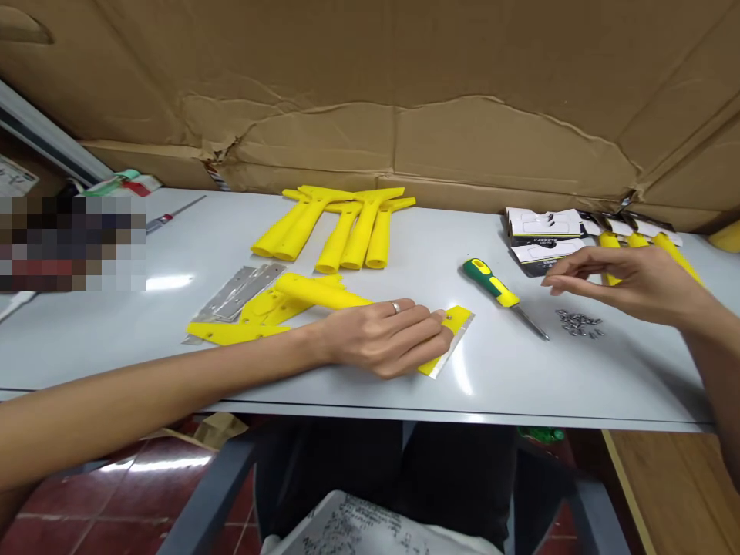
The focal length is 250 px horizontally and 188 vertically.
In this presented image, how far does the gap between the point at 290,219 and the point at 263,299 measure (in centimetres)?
15.6

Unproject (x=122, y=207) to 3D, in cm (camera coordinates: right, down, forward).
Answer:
(-33.1, -12.8, 40.8)

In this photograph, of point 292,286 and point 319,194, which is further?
point 319,194

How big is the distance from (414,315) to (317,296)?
105mm

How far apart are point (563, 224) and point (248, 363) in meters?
0.455

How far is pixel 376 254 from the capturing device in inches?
12.78

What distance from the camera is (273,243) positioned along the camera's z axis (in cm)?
34.9

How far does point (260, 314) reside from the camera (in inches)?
11.98

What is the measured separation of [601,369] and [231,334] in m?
0.395

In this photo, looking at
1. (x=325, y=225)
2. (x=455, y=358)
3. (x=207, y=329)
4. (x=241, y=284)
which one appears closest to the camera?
(x=455, y=358)

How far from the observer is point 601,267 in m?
0.209

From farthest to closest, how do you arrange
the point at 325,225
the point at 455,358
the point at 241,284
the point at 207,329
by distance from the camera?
the point at 325,225 > the point at 241,284 > the point at 207,329 > the point at 455,358

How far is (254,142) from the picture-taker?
401 mm

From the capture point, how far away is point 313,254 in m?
0.371

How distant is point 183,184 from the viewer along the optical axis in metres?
0.481

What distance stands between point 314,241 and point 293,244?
0.131 ft

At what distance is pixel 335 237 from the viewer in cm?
34.9

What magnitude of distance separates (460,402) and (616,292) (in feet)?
0.640

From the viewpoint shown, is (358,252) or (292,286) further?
(358,252)

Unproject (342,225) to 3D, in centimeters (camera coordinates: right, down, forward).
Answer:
(-3.6, -10.0, 36.6)

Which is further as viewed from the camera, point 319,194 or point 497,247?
point 319,194

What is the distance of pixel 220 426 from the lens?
77.1 cm

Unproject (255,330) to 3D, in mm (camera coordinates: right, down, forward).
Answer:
(-119, 76, 296)
